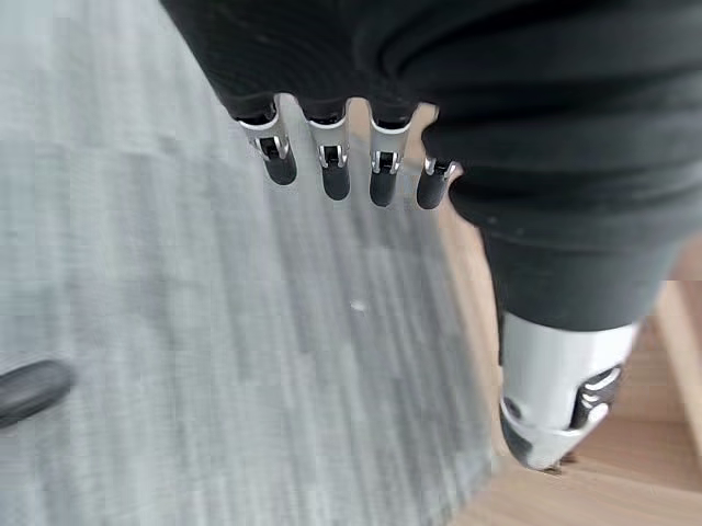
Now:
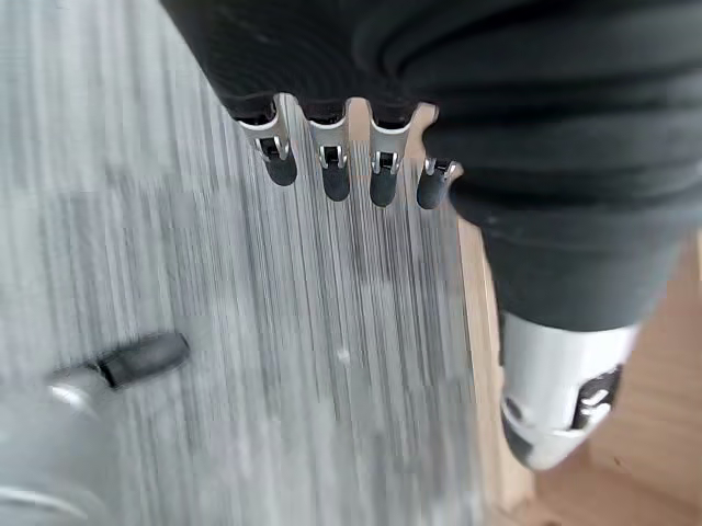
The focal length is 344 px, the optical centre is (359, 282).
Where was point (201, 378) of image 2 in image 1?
[243, 316]
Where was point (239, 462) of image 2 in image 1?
[280, 394]
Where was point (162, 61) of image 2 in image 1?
hidden
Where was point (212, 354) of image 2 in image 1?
[251, 296]
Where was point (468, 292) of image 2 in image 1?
[453, 258]
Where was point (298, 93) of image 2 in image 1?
on the gripper
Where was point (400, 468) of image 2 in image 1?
[419, 412]
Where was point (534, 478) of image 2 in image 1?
hidden
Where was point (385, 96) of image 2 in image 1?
on the gripper
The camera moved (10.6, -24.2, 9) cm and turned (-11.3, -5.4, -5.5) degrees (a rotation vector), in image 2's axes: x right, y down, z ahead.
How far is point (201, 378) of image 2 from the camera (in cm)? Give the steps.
In image 1: (243, 316)
Lens distortion: small
With the camera's turn undone = (243, 316) rotated by (11.3, 5.4, 5.5) degrees = (278, 238)
Parallax in y = 238 - 378 = -140 px
Pixels from centre = 238 - 282 = -44 px
Depth = (focal length * move down - pixels from centre * move ahead) / parallax = (344 * (-24.2) - (-44) * 9) / (-140) = (-8324.8 - (-396)) / (-140) = -7928.8 / (-140) = 56.6 cm
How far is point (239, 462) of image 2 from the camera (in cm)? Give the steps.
In image 1: (280, 394)
Lens distortion: small
With the camera's turn undone = (280, 394) rotated by (11.3, 5.4, 5.5) degrees = (309, 315)
Parallax in y = 315 - 462 = -147 px
Pixels from centre = 315 - 282 = 33 px
Depth = (focal length * move down - pixels from centre * move ahead) / parallax = (344 * (-24.2) - 33 * 9) / (-147) = (-8324.8 - 297) / (-147) = -8621.8 / (-147) = 58.7 cm
